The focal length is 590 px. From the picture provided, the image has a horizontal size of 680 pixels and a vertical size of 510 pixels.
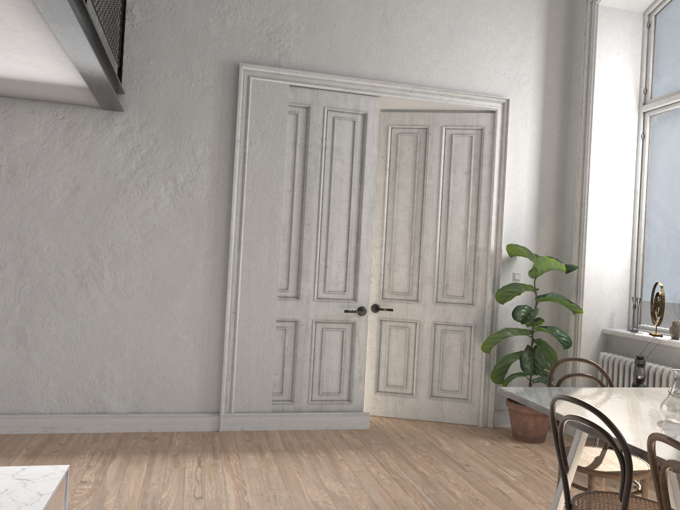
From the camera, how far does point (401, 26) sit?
5041 mm

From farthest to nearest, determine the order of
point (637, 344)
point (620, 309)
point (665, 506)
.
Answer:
point (620, 309)
point (637, 344)
point (665, 506)

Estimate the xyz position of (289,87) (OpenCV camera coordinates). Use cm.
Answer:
(-42, -141, 481)

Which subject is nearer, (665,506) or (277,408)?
(665,506)

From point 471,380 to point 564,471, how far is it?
9.39 feet

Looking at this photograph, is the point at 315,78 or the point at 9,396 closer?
the point at 9,396

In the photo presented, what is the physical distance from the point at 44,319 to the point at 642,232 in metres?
4.92

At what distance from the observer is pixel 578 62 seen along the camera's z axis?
17.4 feet

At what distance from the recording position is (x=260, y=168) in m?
4.76

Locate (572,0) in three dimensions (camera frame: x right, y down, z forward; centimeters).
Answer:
(214, -239, 543)

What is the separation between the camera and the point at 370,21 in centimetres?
498

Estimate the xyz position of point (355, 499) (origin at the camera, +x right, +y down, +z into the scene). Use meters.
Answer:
(0.09, 1.40, 3.45)

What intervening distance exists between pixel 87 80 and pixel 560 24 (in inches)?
162

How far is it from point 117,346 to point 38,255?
2.90 feet

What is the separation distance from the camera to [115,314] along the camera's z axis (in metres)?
4.51

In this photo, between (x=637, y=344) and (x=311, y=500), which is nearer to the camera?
(x=311, y=500)

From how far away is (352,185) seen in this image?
4.98 m

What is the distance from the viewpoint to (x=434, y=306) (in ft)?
17.5

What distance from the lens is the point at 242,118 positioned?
4721 mm

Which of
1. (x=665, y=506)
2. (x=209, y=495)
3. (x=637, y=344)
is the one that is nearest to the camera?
(x=665, y=506)

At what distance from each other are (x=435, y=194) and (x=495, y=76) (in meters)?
1.16

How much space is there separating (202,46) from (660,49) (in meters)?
3.85

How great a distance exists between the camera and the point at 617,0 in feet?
16.5
